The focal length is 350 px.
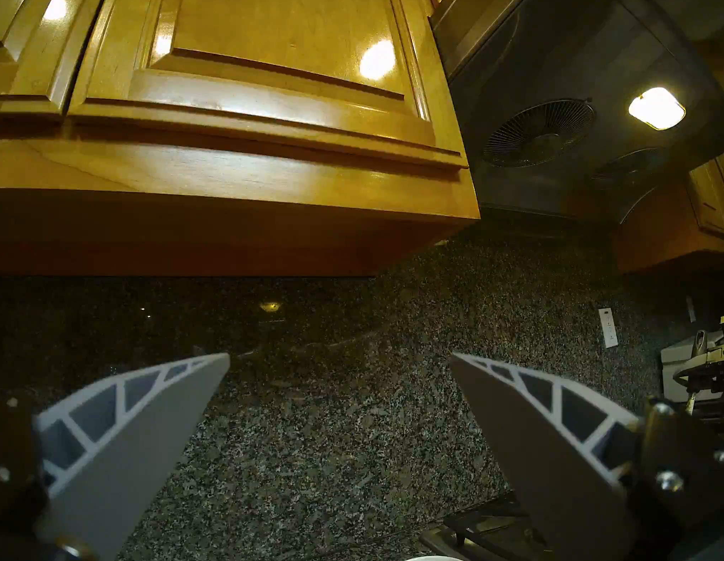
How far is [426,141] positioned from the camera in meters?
0.38

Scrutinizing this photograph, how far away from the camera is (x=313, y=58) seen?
0.34 m

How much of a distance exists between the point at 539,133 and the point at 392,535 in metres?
0.75

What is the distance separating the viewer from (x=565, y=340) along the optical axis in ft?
2.84

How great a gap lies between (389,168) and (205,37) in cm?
23.0

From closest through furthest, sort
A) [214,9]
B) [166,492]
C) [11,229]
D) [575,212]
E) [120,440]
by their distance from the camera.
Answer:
[120,440]
[11,229]
[214,9]
[166,492]
[575,212]

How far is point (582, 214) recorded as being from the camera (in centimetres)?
92.5

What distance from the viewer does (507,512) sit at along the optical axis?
1.763 feet

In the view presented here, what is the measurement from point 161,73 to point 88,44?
0.254 feet

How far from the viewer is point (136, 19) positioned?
26.1 cm

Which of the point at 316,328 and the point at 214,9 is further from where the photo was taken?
the point at 316,328

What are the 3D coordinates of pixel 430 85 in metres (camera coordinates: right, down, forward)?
(0.088, -0.241, 0.411)

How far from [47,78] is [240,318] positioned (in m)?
0.40

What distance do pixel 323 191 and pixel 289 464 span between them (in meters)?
0.42

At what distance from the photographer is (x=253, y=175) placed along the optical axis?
30.4 centimetres

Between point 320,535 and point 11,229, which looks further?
point 320,535

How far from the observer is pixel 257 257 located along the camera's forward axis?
1.744ft

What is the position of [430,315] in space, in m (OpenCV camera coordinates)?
(0.138, 0.072, 0.696)

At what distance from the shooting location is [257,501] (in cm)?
48.4

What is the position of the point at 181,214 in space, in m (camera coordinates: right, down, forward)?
(-0.167, -0.061, 0.301)

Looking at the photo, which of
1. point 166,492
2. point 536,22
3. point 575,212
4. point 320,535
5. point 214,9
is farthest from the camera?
point 575,212

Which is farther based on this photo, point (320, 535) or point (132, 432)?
point (320, 535)

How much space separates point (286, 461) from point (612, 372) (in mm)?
927
